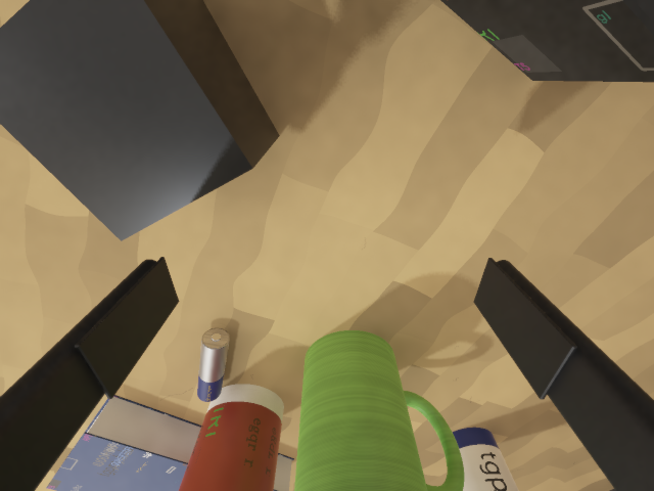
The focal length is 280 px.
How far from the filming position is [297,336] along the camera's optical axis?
0.206 metres

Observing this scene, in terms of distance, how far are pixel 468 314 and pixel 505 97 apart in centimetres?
13.5

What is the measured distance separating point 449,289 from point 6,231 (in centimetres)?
26.9

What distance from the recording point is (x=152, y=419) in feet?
0.822

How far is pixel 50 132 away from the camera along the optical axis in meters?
0.080

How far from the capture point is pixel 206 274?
0.177 metres

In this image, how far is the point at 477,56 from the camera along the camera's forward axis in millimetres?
118

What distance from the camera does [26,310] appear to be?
0.193 m

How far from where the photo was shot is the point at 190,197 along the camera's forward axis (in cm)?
9.1

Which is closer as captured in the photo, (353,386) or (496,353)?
(353,386)

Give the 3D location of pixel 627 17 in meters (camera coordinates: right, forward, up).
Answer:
(0.068, 0.063, 0.051)

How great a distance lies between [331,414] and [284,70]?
175 mm

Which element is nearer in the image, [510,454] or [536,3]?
[536,3]

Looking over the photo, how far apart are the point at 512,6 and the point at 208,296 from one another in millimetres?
200

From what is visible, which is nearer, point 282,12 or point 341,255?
point 282,12

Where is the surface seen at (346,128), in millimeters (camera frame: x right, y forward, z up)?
(9, 133, 56)

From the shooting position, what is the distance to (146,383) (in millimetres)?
236

